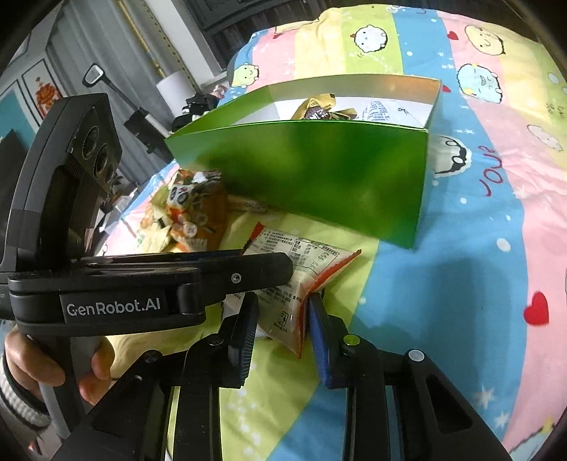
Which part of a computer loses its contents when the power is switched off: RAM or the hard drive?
RAM

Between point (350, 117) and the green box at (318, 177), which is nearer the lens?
The green box at (318, 177).

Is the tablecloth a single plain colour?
No, it has pastel stripes and cartoon drawings.

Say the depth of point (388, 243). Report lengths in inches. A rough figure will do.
5 inches.

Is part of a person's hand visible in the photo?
Yes, some fingers can be seen at the lower left.

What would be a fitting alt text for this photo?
A black robotic gripper holds a printed packet above a colourful striped cloth, beside an open green box.

